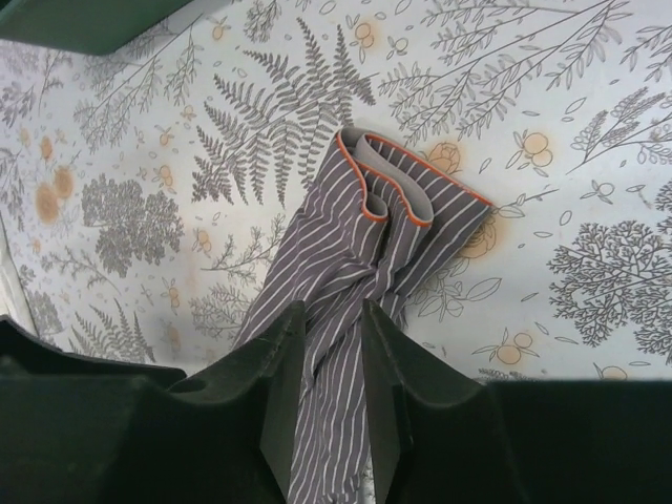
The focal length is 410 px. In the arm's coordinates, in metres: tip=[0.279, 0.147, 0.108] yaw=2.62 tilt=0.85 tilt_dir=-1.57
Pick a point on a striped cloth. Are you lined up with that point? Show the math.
Striped cloth: at (381, 221)
Spot straight below the gripper: (393, 279)
Gap right in the picture ≈ -0.003 m
Gap up in the picture ≈ 0.029 m
Picture right, in the arm's axes = (cos(yaw), sin(yaw)) = (cos(2.62), sin(2.62)) = (-0.867, 0.498)
Picture up, in the arm's axes = (-sin(yaw), cos(yaw)) = (-0.498, -0.867)
Move = gap right × picture right + gap up × picture up = -0.003 × (-0.867, 0.498) + 0.029 × (-0.498, -0.867) = (-0.012, -0.027) m
New position = tip + move = (0.279, 0.147) + (-0.012, -0.027) = (0.267, 0.120) m
Distance to move = √((-0.012)² + (-0.027)²) = 0.030 m
Lined up (within 0.02 m)? 0.030 ≥ 0.02, so no
